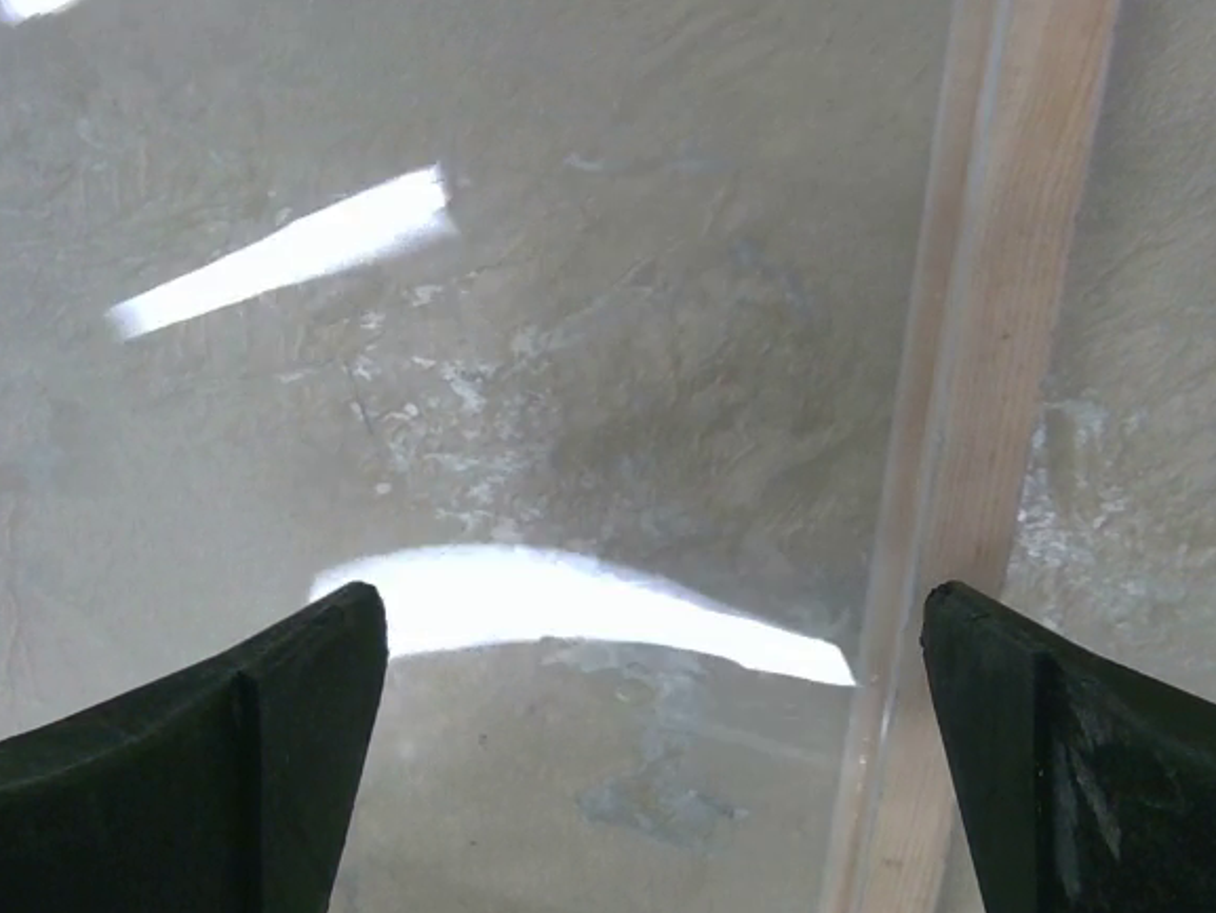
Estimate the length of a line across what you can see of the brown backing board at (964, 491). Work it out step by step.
True span ≈ 2.4 cm
Endpoints: (885, 480), (1017, 499)
Span in pixels = √((1017 - 885)² + (499 - 480)²) = 133 px
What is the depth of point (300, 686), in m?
0.11
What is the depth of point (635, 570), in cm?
18.3
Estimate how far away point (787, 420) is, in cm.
16.9
